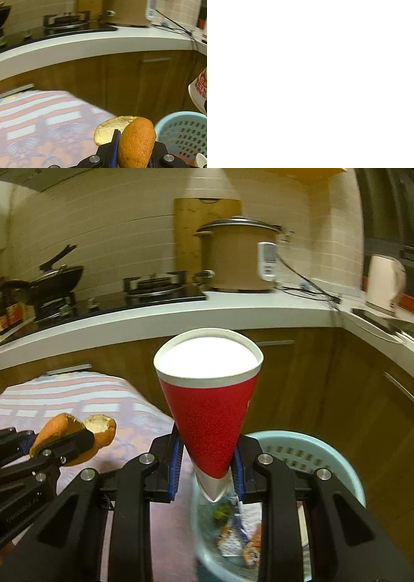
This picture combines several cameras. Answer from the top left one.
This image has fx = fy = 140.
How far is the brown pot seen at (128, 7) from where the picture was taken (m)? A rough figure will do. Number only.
0.51
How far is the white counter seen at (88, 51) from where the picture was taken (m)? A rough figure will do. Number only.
0.36
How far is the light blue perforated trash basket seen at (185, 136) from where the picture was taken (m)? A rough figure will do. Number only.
0.36
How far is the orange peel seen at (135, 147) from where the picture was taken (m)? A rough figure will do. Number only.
0.08
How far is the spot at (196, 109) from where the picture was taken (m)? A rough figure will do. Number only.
0.58
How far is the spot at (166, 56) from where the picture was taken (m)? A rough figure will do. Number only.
0.50
